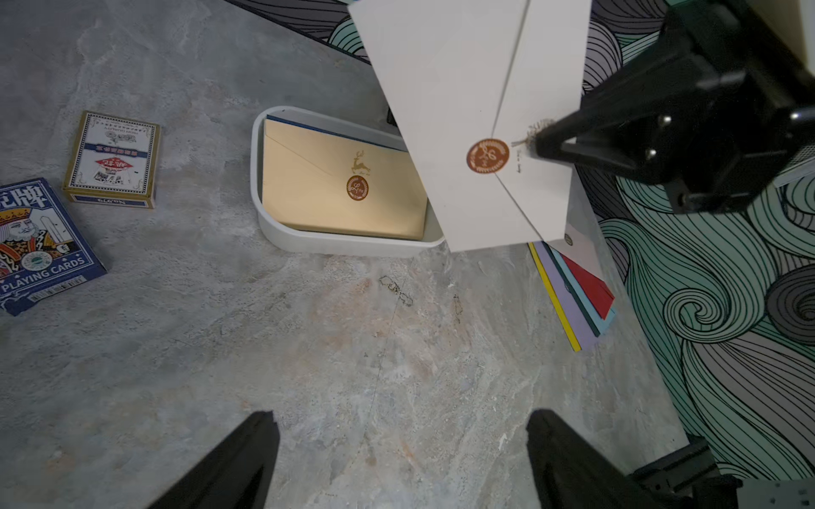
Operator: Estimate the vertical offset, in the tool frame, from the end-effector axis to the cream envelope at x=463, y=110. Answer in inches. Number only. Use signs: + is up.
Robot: 3.4
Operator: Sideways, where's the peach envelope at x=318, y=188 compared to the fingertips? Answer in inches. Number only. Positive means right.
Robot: -3.9
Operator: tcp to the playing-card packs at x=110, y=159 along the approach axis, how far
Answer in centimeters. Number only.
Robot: 22.5
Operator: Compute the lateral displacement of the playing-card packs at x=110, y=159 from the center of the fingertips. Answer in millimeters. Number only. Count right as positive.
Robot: -282
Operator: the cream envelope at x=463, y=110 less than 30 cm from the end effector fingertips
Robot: Yes.
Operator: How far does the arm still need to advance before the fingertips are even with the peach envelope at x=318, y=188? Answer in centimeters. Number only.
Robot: 27.6
